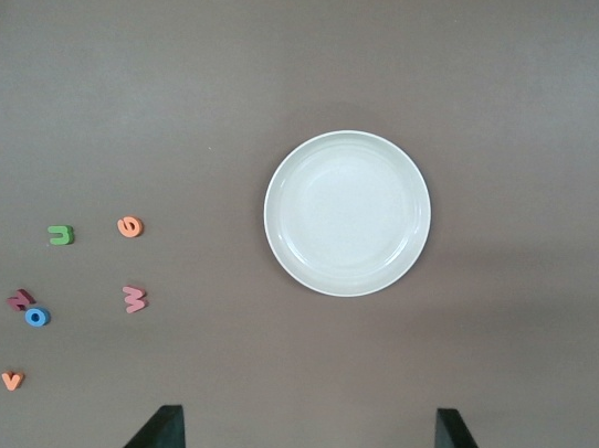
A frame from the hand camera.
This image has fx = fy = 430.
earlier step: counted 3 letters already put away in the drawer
How far ahead of the fingertips, along the approach axis, is the beige plate at x=347, y=213?
=> About 14.8 inches along the axis.
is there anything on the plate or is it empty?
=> the plate is empty.
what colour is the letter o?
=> blue
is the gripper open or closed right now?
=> it's open
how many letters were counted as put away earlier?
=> 3 letters
